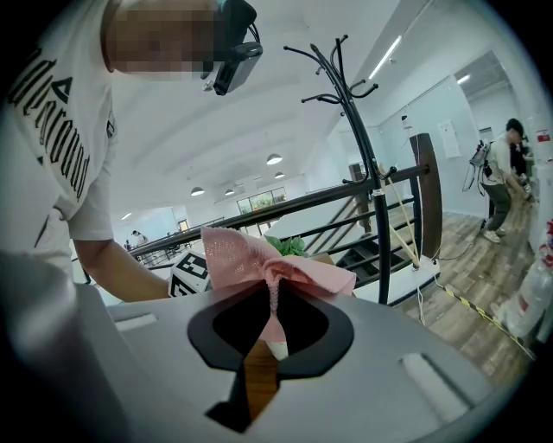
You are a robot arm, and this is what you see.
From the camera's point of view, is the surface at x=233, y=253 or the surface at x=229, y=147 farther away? the surface at x=229, y=147
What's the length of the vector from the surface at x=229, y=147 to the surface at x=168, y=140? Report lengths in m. approx. 2.04 m
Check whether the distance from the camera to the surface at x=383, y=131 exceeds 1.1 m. yep
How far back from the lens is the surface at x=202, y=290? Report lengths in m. approx. 0.16 m
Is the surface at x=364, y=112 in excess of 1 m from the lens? yep
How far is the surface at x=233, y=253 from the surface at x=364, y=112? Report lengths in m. approx. 4.48 m
